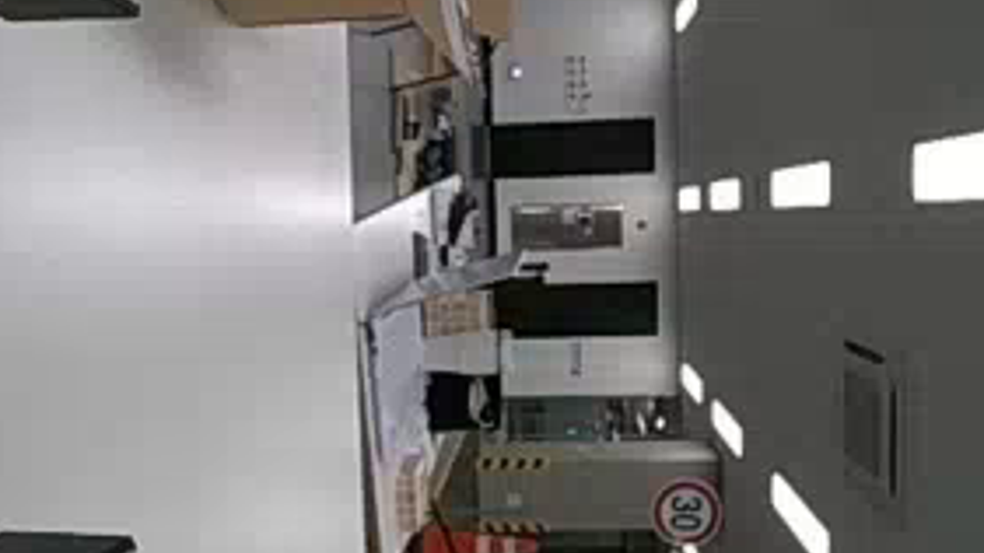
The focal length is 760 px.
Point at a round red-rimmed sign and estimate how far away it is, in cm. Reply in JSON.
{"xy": [688, 509], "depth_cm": 517.3}
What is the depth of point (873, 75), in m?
3.93
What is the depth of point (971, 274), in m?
3.08
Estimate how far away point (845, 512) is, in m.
4.55
